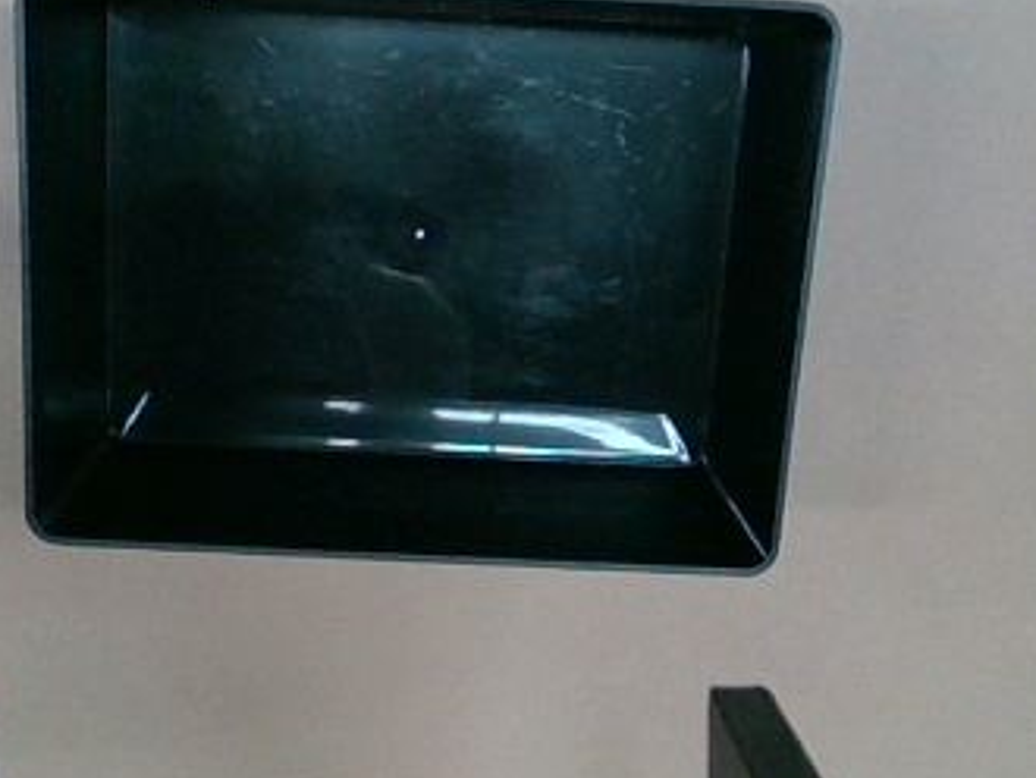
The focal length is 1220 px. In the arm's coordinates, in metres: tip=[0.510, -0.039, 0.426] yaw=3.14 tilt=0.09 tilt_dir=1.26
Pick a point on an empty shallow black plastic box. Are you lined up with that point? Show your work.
Empty shallow black plastic box: pixel (415, 268)
Going straight down, the gripper lands at: (425, 212)
Gap right in the picture ≈ -0.005 m
Gap up in the picture ≈ -0.028 m
Picture right, in the arm's axes = (cos(yaw), sin(yaw)) = (cos(3.14), sin(3.14)) = (-1.000, 0.002)
Picture up, in the arm's axes = (-sin(yaw), cos(yaw)) = (-0.002, -1.000)
Move = gap right × picture right + gap up × picture up = -0.005 × (-1.000, 0.002) + (-0.028) × (-0.002, -1.000) = (0.005, 0.028) m
Goal = tip + move = (0.510, -0.039) + (0.005, 0.028) = (0.515, -0.011) m
Length of the move = √(0.005² + 0.028²) = 0.028 m
Lined up (within 0.02 m)? 0.028 ≥ 0.02, so no
